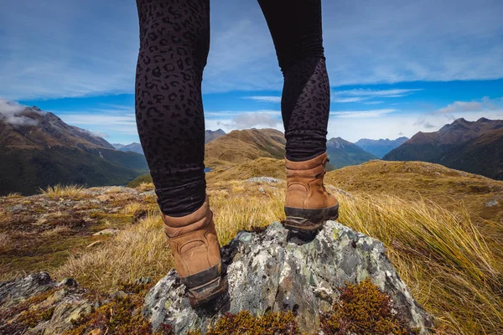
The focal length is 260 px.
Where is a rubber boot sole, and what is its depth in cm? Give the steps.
Location: (308, 218)
Edge pixels: (283, 224), (338, 213)
Size in the image = sqrt((338 - 283)**2 + (224 - 213)**2) = 56 px
Physical size ~ 11.8 cm
Depth = focal length * physical size / size in the image = 260 * 11.8 / 56 = 54.8 cm
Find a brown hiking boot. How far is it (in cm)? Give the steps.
Location: (196, 254)
Edge pixels: (189, 214), (206, 301)
Size in the image = sqrt((206 - 189)**2 + (301 - 214)**2) = 89 px
Physical size ~ 18.7 cm
Depth = focal length * physical size / size in the image = 260 * 18.7 / 89 = 54.6 cm
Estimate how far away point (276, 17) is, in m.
0.548
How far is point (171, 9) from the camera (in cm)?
53.9
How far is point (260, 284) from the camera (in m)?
0.545
